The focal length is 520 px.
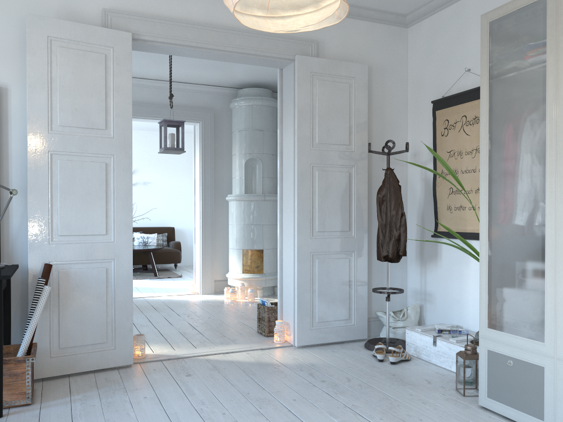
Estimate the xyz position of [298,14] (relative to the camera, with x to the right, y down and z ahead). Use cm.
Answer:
(5, -57, 152)

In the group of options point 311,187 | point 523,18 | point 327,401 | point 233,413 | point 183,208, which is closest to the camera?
point 233,413

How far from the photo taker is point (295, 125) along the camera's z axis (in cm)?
416

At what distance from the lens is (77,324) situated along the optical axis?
3.42 metres

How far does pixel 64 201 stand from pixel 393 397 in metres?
2.41

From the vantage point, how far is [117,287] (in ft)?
11.7

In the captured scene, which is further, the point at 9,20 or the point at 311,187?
the point at 311,187

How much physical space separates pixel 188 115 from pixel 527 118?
4.08 metres

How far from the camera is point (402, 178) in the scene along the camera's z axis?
15.2 feet

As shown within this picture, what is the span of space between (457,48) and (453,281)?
184cm

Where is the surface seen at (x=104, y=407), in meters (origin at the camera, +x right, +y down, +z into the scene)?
(-0.98, 1.10, 2.85)

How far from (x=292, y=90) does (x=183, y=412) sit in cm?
261

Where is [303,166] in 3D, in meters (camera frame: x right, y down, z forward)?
(0.18, -0.36, 4.15)

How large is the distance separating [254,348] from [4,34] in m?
2.84

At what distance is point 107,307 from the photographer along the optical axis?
3.54 m

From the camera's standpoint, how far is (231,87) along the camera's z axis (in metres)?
7.06

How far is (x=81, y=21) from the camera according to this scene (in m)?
3.58

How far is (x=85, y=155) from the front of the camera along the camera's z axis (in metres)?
3.47

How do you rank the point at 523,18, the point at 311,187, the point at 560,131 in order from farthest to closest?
1. the point at 523,18
2. the point at 311,187
3. the point at 560,131

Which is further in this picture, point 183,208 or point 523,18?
point 183,208

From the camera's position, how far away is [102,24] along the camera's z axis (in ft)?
11.9

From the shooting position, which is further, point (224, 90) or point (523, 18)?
point (224, 90)

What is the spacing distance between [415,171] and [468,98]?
839 mm
